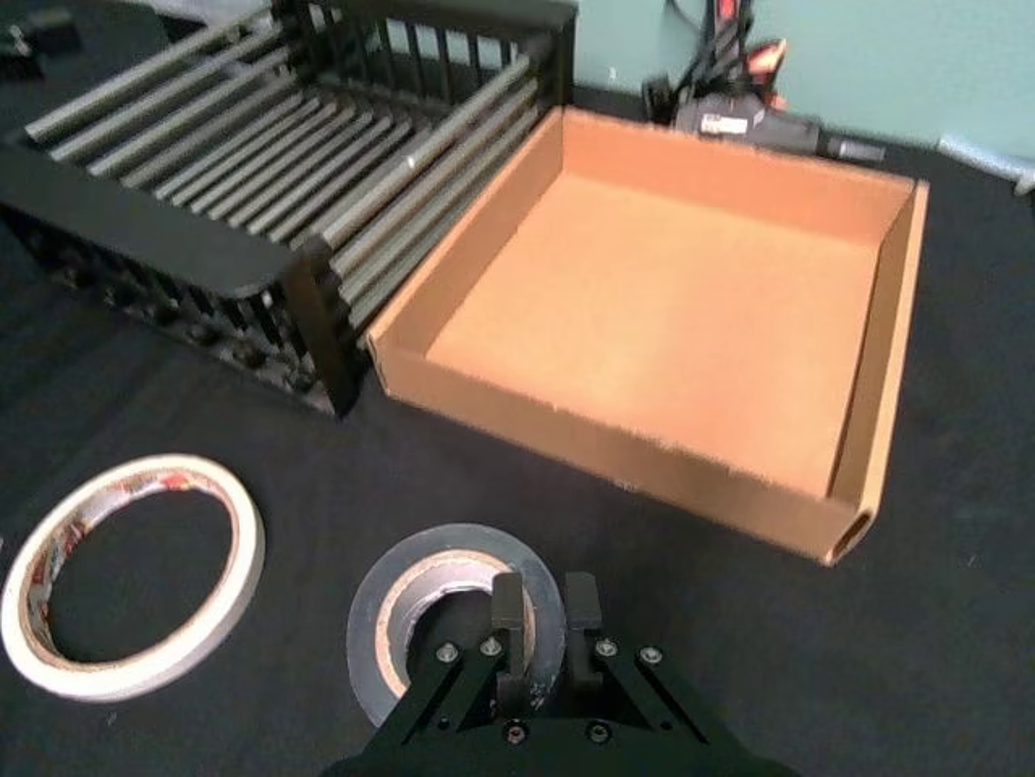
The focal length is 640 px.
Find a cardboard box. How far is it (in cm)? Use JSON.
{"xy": [659, 308], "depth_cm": 32.2}
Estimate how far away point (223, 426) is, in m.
0.289
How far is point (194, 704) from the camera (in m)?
0.214
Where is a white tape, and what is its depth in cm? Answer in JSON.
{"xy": [109, 680], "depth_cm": 21.1}
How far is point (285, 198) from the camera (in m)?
0.376
